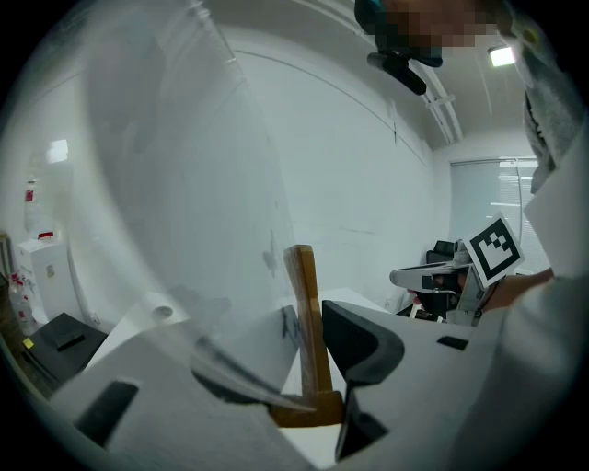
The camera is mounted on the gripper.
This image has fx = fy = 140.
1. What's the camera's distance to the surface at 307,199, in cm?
Somewhere near 76.1 cm.
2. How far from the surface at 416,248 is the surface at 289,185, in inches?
Best guess: 71.9 in.
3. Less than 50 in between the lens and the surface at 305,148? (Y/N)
Y
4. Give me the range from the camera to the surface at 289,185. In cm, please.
Roughly 70.9 cm from the viewpoint.
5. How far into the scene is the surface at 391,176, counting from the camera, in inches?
42.7 in or so.
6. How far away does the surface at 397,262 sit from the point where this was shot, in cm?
It's roughly 126.2 cm from the lens.
